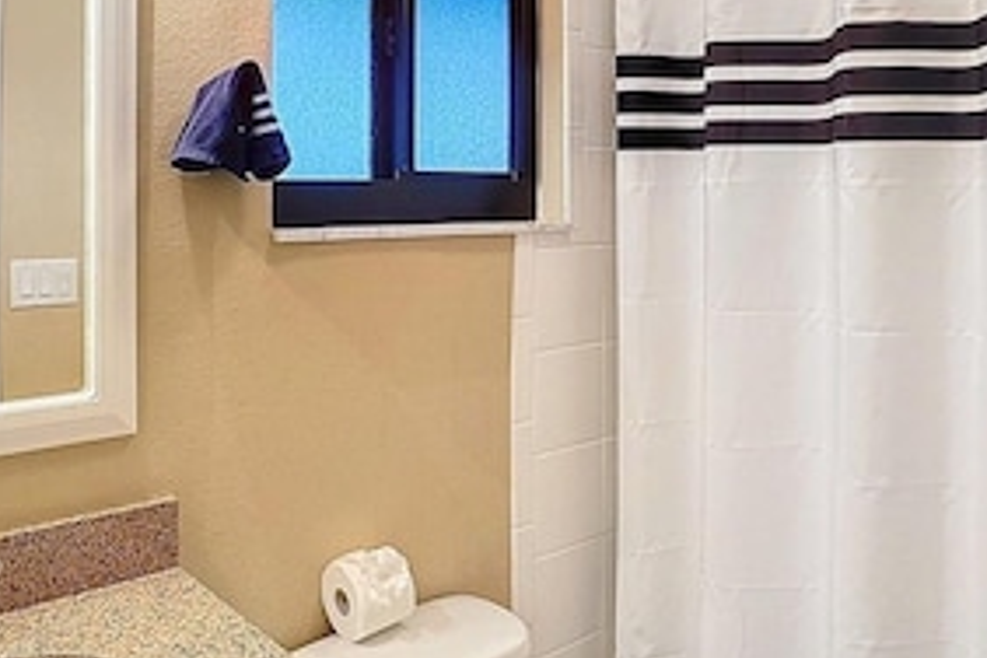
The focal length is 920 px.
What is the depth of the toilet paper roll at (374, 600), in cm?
146.2
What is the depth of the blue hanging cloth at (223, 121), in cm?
128.6
